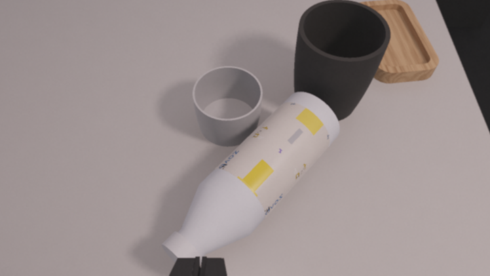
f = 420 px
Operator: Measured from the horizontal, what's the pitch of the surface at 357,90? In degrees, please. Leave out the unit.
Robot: 86
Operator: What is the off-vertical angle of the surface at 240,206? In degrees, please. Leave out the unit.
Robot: 58
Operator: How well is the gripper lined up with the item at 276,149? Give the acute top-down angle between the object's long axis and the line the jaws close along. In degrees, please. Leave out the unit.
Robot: 48
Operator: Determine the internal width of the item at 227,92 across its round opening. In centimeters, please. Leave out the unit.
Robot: 5.8
